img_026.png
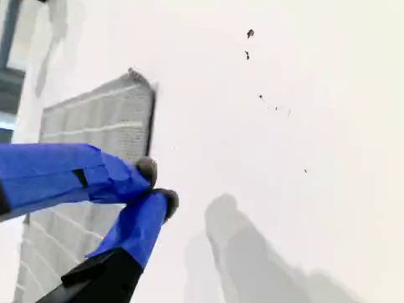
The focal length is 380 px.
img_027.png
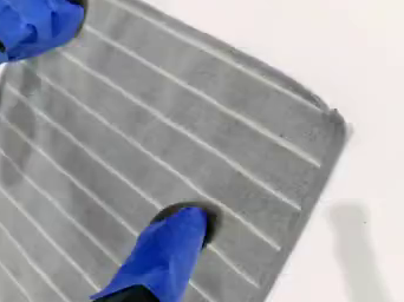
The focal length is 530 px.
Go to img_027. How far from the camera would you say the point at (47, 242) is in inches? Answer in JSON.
{"estimate_in": 15.8}
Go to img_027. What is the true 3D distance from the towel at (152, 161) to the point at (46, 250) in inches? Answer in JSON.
{"estimate_in": 4.9}
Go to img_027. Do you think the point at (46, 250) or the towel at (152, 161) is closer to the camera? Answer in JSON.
{"estimate": "towel at (152, 161)"}
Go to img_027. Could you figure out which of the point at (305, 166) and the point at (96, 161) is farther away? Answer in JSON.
{"estimate": "point at (96, 161)"}
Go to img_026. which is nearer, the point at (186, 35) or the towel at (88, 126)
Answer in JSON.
{"estimate": "point at (186, 35)"}
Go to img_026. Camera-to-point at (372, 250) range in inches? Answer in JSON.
{"estimate_in": 3.9}
